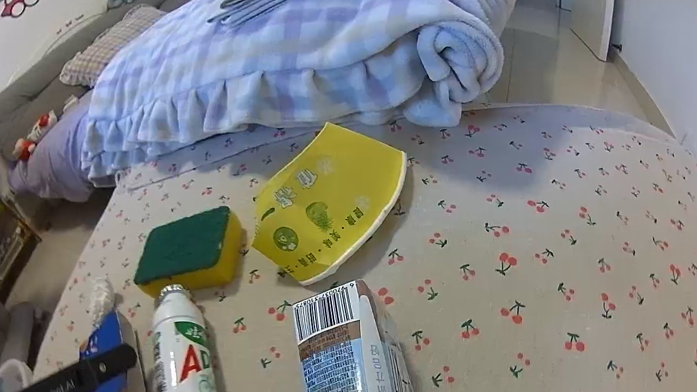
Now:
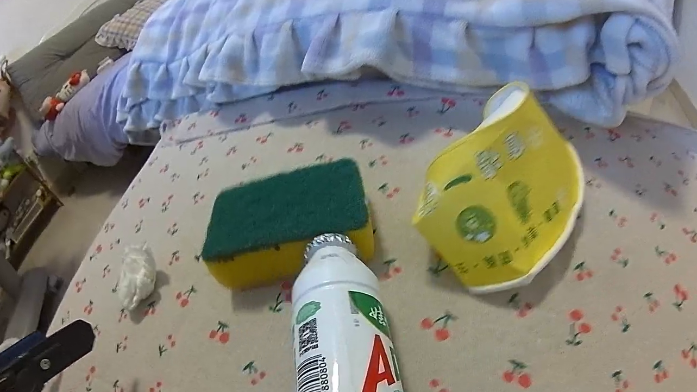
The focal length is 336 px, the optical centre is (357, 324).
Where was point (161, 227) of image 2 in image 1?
[118, 261]
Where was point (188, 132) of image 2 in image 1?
[136, 181]
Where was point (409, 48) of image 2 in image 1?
[275, 101]
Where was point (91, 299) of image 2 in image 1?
[72, 320]
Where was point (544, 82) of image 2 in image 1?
[384, 103]
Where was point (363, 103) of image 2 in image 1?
[258, 146]
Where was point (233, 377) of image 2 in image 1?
hidden
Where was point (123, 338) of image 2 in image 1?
hidden
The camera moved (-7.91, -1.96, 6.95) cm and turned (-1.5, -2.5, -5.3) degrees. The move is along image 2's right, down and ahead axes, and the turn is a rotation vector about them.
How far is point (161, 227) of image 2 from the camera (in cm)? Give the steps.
Match in image 1: (118, 261)
Lens distortion: too large to triangulate
Depth ~ 22.7 cm
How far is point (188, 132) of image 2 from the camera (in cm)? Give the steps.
Match in image 1: (136, 181)
Lens distortion: too large to triangulate
Depth ~ 28.1 cm
